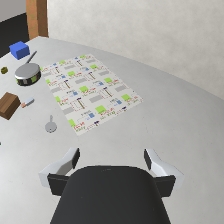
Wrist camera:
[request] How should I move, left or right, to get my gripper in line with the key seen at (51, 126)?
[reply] left
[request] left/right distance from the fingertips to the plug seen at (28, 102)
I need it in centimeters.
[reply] 21 centimeters to the left
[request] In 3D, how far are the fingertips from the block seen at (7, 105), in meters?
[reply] 0.28 meters
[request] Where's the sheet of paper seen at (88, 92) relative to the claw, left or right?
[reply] left
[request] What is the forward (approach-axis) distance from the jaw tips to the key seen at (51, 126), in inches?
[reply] 5 inches
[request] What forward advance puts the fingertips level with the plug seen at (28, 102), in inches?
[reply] 6 inches
